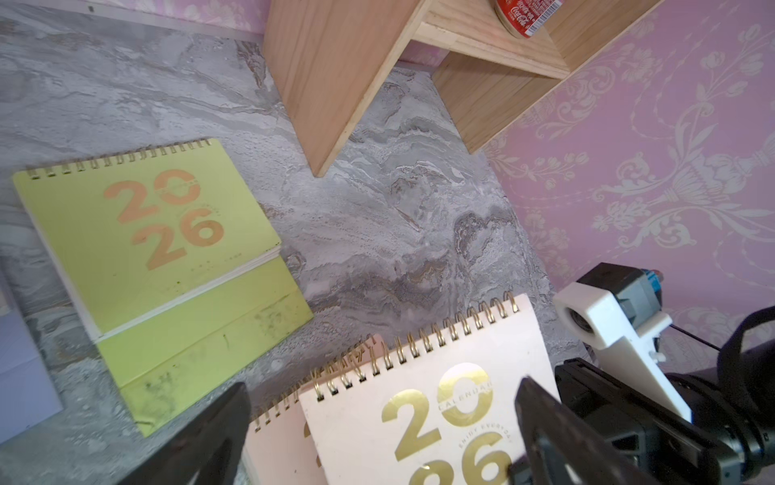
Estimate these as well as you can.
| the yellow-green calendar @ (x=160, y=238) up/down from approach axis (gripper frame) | down: 2.2 cm |
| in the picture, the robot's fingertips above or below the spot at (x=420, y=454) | above |
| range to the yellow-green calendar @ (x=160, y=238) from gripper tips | 25.5 cm |
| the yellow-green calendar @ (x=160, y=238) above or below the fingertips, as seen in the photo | above |
